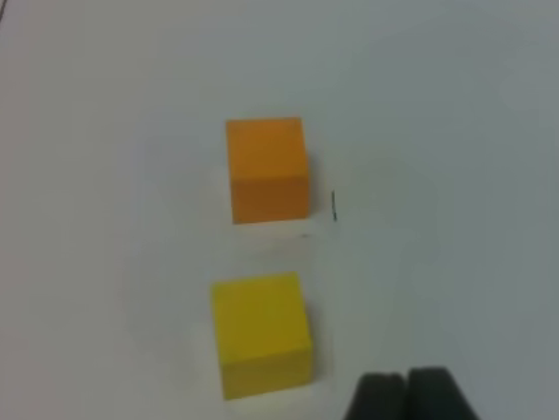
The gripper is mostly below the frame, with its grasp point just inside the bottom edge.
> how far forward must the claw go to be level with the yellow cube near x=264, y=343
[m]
0.210 metres
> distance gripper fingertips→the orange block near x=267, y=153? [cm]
31.3 centimetres
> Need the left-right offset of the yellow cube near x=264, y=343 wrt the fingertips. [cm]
Left 4.4 centimetres
